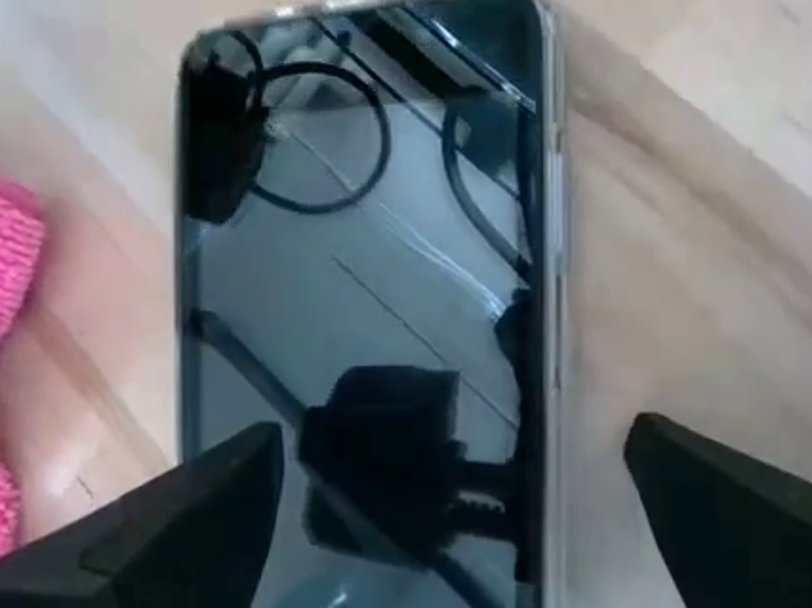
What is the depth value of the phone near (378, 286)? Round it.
4 inches
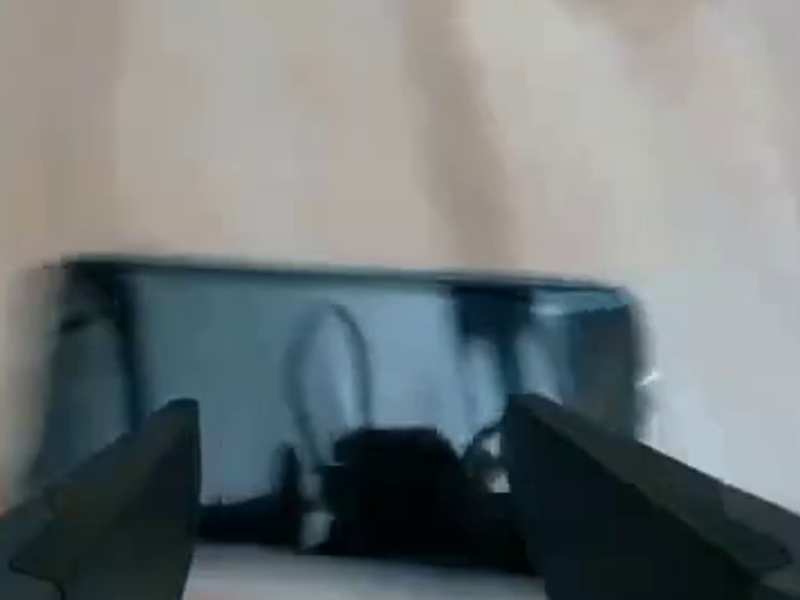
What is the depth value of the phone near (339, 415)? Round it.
7 inches
